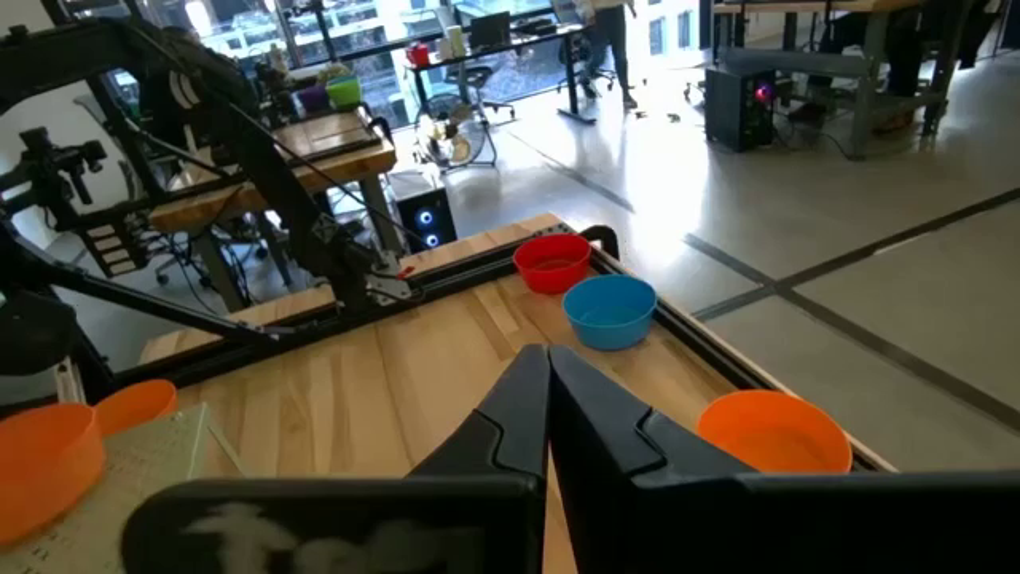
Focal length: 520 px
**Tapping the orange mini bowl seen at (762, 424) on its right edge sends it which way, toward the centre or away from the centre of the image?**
Toward the centre

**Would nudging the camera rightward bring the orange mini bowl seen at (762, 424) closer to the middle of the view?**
Yes

